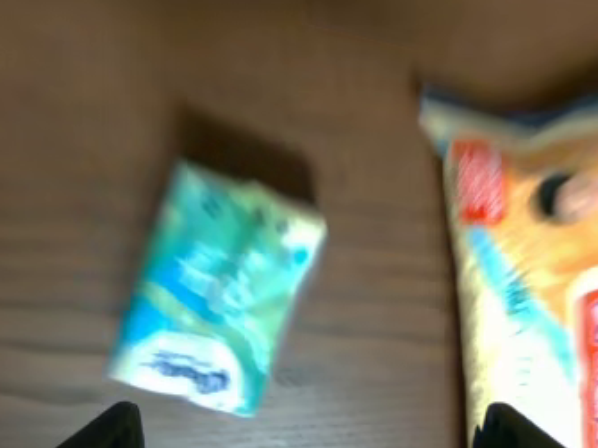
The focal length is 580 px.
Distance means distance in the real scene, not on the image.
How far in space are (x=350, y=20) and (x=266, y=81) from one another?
37 mm

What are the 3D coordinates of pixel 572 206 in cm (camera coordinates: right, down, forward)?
(8.6, -0.6, 18.2)

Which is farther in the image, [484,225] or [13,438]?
[13,438]

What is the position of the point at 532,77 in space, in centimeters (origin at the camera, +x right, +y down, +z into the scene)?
(8.9, -5.6, 22.0)

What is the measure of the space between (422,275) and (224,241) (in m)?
0.09

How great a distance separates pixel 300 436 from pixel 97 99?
0.485 feet

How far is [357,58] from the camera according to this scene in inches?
8.26

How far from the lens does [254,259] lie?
185 mm

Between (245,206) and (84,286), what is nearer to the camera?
(245,206)

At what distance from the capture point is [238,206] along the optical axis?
0.18m

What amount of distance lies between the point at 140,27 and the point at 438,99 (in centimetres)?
10.9

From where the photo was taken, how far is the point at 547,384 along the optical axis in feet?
0.62

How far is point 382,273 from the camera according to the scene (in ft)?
0.73

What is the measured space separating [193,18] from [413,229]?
11.0 cm

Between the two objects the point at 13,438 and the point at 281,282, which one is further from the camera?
the point at 13,438

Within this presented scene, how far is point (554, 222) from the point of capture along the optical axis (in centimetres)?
18.2

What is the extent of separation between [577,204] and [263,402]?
134mm

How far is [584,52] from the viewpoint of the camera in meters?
0.22

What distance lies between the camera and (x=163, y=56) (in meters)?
0.20

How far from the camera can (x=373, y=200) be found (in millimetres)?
218

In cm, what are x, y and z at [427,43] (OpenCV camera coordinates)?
(4.7, -6.6, 21.3)
